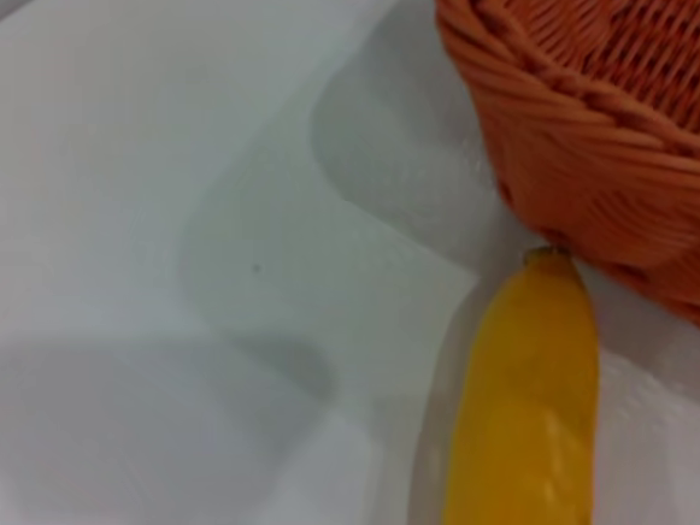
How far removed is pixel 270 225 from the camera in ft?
0.82

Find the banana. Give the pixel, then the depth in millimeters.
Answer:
[525,428], 189 millimeters

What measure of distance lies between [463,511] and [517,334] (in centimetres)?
5.1

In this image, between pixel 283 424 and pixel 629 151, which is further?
pixel 283 424

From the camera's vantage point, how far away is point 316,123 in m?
0.27

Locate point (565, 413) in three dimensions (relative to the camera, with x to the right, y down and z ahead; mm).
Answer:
(56, 39, 192)

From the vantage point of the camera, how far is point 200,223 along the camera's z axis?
24.9 centimetres

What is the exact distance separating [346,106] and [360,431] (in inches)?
4.72

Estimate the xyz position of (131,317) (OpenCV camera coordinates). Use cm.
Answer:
(-6.9, 1.8, 23.3)

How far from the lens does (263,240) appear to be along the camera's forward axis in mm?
248

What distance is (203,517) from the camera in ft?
0.69

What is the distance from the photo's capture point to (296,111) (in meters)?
0.27

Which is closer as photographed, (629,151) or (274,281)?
(629,151)

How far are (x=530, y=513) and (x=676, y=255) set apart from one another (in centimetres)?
7.9

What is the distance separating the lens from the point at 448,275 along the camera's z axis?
24.7 cm

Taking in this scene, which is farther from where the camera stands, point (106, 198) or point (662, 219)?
point (106, 198)

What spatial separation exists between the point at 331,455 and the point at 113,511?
6.4 centimetres

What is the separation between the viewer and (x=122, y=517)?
20.9 cm
